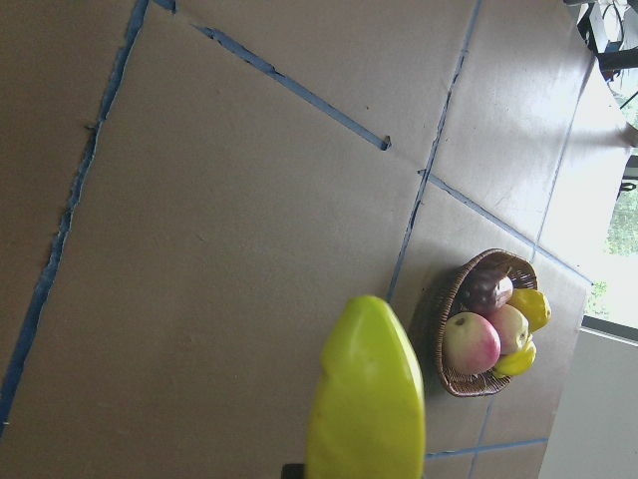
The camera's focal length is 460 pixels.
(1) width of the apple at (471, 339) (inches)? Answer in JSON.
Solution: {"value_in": 3.0}
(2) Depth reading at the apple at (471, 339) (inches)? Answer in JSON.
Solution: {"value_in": 24.3}
